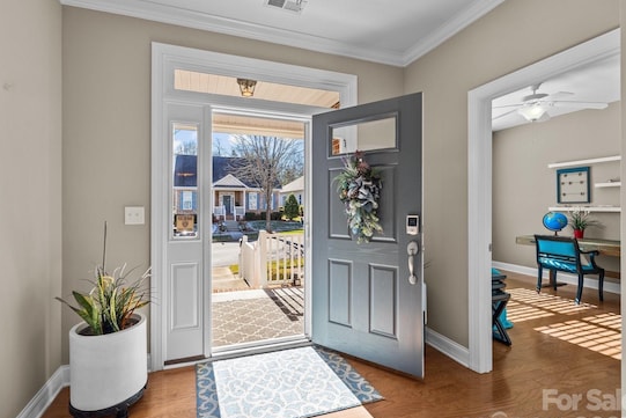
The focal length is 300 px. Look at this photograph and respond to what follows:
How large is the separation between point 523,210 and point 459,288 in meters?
4.57

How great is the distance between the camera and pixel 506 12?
2.32 metres

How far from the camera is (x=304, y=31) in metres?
2.72

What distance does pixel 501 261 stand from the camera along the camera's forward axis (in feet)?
22.1

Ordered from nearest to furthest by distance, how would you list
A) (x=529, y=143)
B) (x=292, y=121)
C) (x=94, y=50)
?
(x=94, y=50), (x=292, y=121), (x=529, y=143)

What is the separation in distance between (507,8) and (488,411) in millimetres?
2751

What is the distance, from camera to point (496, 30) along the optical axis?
7.82ft

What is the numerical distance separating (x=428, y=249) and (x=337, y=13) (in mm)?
2246

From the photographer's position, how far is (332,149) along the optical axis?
2804mm

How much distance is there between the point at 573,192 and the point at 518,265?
5.61 ft

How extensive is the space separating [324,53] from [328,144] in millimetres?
904

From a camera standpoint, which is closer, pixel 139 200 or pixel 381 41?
pixel 139 200

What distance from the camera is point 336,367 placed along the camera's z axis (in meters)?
2.48

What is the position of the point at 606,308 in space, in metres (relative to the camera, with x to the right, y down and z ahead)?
(3.81, 1.30, 4.26)

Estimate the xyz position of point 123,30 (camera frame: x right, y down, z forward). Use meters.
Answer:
(-1.46, -1.37, 2.24)

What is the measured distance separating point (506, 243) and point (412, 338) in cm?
533

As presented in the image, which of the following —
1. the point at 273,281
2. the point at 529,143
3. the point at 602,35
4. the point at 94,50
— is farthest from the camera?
the point at 529,143

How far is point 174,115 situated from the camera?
7.88 feet

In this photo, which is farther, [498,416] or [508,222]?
[508,222]

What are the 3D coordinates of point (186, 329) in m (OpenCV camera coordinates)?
(-1.05, 0.99, 2.44)

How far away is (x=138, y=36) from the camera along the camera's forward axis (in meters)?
2.29

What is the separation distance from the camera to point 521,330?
343 centimetres

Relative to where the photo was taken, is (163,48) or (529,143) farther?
(529,143)
